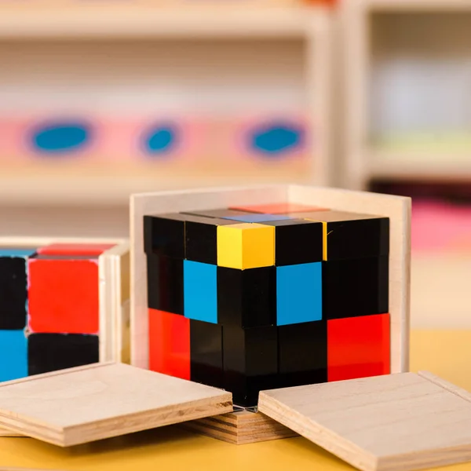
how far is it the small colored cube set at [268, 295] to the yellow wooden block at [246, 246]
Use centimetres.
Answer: 3 centimetres.
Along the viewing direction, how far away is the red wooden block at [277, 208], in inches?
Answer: 32 inches.
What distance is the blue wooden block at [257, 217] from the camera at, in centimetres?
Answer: 77 centimetres.
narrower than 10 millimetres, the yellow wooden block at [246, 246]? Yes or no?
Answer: No.
